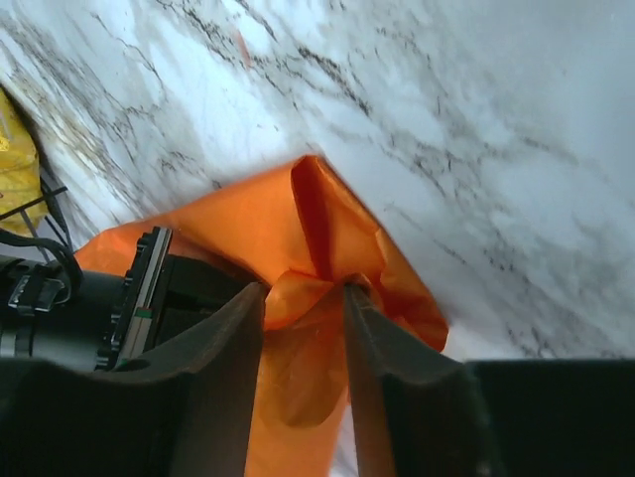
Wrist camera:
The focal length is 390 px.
Input: which is nearer, point column 286, row 140 or point column 545, row 186
Output: Point column 545, row 186, it seems.
Input: In this photo, does point column 216, row 76 lie less than 20 cm from the point the shot was taken from?
Output: Yep.
Input: What's the depth to point column 165, row 400?
Output: Close to 5.5 cm.
Input: Under 9 cm from the camera, point column 213, row 213?
Output: Nope.
Input: How far off is point column 120, row 140 from whoever took this picture?
Output: That's 25.8 cm.
